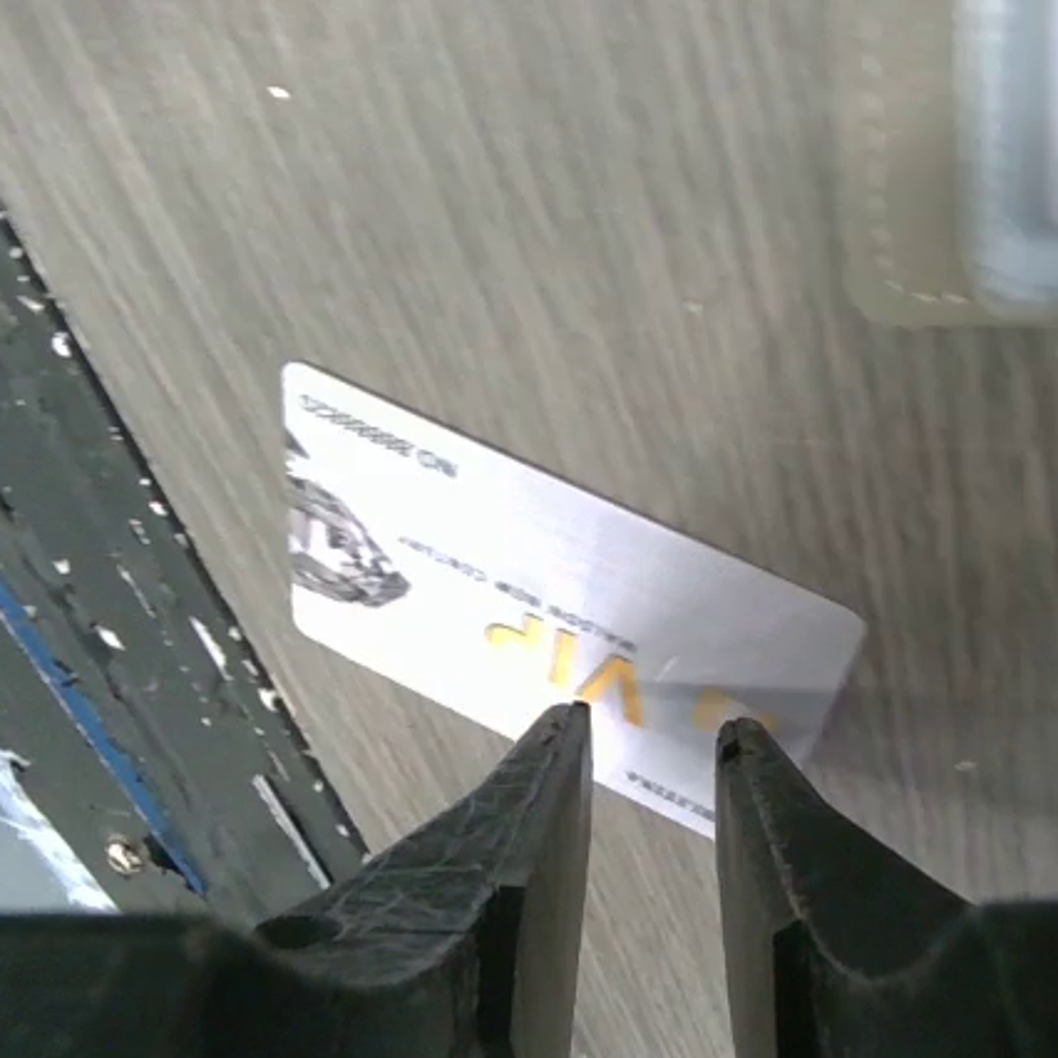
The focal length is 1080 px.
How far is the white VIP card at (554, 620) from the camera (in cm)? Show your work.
True size ≈ 8.5 cm
Edge pixels: (292, 501), (814, 739)
Size in the image = √((814 - 292)² + (739 - 501)²) = 574 px
Depth = focal length × true size / size in the image = 1080 × 8.5 / 574 = 16.0 cm
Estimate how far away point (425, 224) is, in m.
0.124
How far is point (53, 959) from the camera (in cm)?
3.3
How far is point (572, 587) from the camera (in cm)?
14.9
